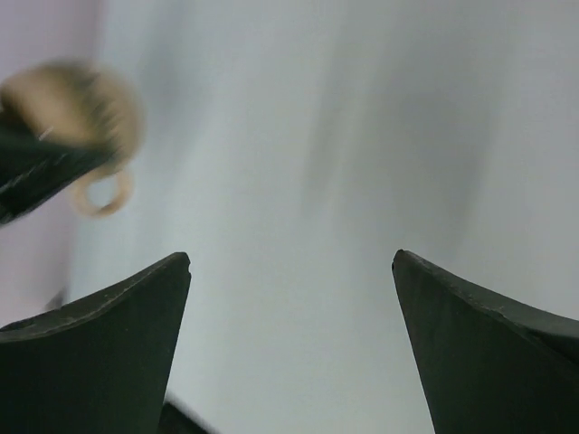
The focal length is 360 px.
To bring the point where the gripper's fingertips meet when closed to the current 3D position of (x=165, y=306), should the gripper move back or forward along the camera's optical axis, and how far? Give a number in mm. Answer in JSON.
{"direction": "back", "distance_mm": 28}

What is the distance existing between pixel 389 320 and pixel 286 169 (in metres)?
0.19

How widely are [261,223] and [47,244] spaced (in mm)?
503

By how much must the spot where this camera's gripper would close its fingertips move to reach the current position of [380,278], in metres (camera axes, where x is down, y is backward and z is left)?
(0.039, -0.179, -0.082)

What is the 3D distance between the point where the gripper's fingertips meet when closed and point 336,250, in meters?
0.21

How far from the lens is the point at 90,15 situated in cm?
61.0

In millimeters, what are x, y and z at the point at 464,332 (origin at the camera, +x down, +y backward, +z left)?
(29, -89, -43)

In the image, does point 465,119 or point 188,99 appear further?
point 188,99

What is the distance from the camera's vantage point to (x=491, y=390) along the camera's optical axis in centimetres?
7.7

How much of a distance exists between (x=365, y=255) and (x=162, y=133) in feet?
1.14

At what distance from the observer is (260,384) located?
40.9 centimetres

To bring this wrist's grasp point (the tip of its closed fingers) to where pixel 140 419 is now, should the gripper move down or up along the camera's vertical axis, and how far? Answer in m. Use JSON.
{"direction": "down", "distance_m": 0.042}

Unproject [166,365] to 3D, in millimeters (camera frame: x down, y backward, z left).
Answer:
(52, -124, 45)

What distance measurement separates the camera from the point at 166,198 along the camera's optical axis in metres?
0.50

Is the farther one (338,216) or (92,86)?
(338,216)

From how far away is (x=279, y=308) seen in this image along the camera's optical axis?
1.290 ft

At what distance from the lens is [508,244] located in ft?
0.89

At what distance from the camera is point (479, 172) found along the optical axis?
11.08 inches

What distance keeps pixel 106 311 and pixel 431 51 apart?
0.32 metres

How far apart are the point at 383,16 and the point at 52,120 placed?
29.4 centimetres

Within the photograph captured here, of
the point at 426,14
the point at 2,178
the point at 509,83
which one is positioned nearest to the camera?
the point at 2,178

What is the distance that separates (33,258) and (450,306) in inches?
30.25

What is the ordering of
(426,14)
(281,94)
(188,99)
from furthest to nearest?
(188,99), (281,94), (426,14)

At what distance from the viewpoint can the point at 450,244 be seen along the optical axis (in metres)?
0.29

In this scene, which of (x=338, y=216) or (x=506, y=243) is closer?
(x=506, y=243)

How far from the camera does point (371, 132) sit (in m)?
0.33

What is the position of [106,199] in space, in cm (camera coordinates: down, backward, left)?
(-3.3, -57.9, 30.9)
